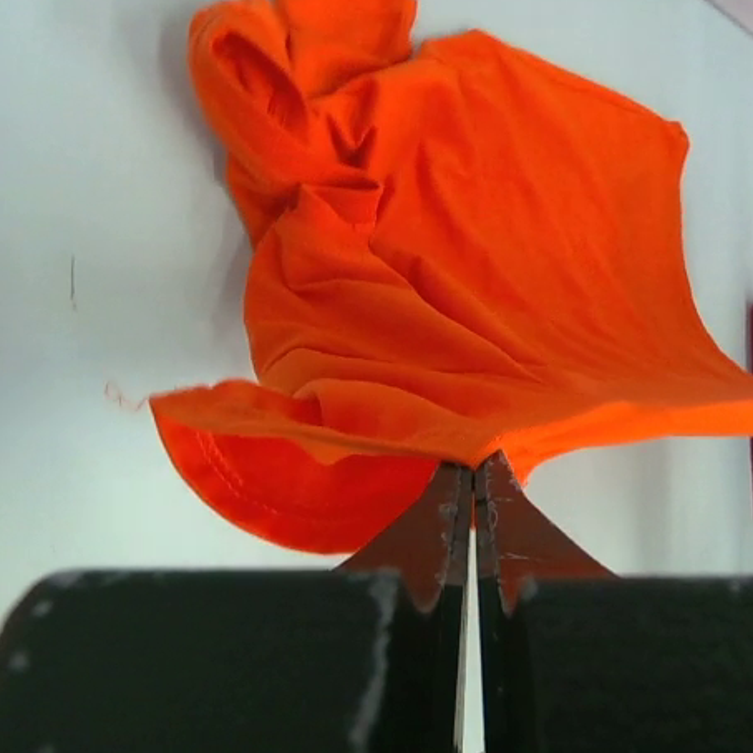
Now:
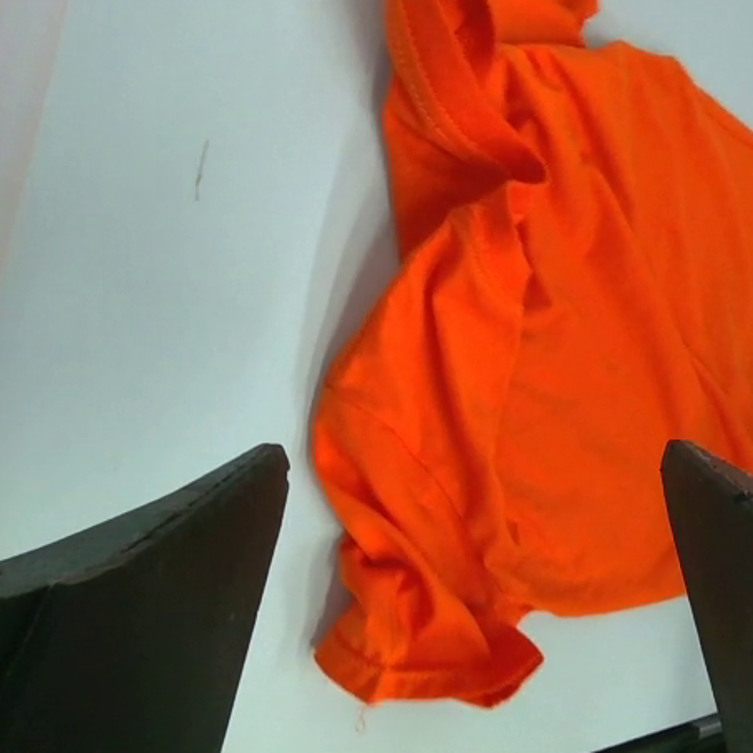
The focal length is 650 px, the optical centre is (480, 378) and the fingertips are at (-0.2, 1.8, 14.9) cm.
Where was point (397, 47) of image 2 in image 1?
[223, 135]
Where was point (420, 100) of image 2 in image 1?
[253, 169]
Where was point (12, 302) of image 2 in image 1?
out of view
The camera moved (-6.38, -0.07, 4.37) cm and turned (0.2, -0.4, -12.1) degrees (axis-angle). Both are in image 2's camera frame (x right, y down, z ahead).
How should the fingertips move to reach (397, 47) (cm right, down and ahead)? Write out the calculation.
Same point in image 1: (223, 135)
Lens distortion: small
Without the rotation = (223, 135) rotated by (-0.2, 0.4, 12.1) degrees = (285, 90)
Disparity in x = 285 − 397 = -112 px
Pixels from centre = 285 − 480 = -195 px
Depth = (focal length × move right − pixels from centre × move ahead) / disparity = (650 × (-6.38) − (-195) × 4.37) / (-112) = (-4147 − (-852.15)) / (-112) = -3294.85 / (-112) = 29.4 cm
Right of the camera ≈ -3.8 cm
Down from the camera ≈ -15.1 cm
Offset = (right, down, depth) − fingertips = (-3.8, -15.1, 29.4) − (-0.2, 1.8, 14.9) = (-3.6, -16.9, 14.5) cm
If I closed now, would that point be between the fingertips? no
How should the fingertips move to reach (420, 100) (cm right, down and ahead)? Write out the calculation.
Same point in image 1: (253, 169)
Lens distortion: small
Without the rotation = (253, 169) rotated by (-0.2, 0.4, 12.1) degrees = (307, 130)
Disparity in x = 307 − 420 = -113 px
Pixels from centre = 307 − 480 = -173 px
Depth = (focal length × move right − pixels from centre × move ahead) / disparity = (650 × (-6.38) − (-173) × 4.37) / (-113) = (-4147 − (-756.01)) / (-113) = -3390.99 / (-113) = 30.0 cm
Right of the camera = (x − centre x) × depth / focal length = (420 − 480) × 30.0 / 650 = -2.8 cm
Down from the camera = (y − centre y) × depth / focal length = (100 − 378) × 30.0 / 650 = -12.8 cm
Offset = (right, down, depth) − fingertips = (-2.8, -12.8, 30.0) − (-0.2, 1.8, 14.9) = (-2.6, -14.6, 15.1) cm
If I closed now, would that point be between the fingertips? no
